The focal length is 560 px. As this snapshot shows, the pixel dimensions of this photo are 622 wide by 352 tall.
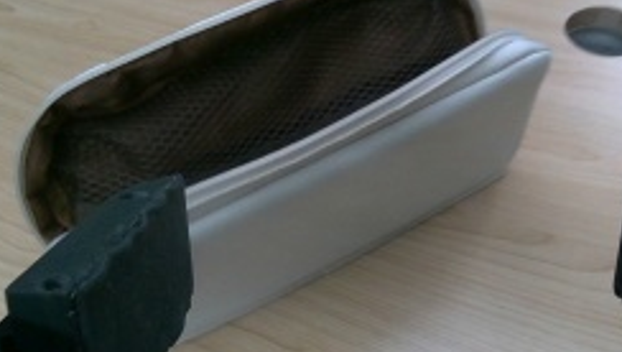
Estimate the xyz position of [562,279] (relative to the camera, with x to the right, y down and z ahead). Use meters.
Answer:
(0.115, 0.047, 0.245)

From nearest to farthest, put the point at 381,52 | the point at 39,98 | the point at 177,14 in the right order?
the point at 381,52, the point at 39,98, the point at 177,14

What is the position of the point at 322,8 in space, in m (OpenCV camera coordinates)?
(0.005, -0.071, 0.234)

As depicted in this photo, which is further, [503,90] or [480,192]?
[480,192]

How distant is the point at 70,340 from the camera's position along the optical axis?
6.6 centimetres

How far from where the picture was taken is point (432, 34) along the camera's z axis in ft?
0.812

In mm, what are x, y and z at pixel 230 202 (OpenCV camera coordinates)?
(-28, 10, 204)

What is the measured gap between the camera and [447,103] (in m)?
0.214

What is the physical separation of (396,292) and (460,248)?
3.8cm

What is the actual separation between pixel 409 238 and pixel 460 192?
34mm

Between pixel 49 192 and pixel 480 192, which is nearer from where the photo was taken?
pixel 49 192

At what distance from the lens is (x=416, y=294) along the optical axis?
0.253m

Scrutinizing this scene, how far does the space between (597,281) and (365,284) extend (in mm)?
106

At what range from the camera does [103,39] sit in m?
0.411

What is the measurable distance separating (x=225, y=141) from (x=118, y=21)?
242mm

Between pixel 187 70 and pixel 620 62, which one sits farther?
pixel 620 62

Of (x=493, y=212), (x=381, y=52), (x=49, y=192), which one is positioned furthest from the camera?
(x=493, y=212)

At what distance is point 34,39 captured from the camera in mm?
424

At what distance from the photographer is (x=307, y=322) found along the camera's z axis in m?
0.255

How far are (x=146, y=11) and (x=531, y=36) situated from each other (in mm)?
278

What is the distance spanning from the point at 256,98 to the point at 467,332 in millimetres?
136

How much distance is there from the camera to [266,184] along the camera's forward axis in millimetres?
205

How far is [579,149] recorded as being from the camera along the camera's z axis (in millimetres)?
286
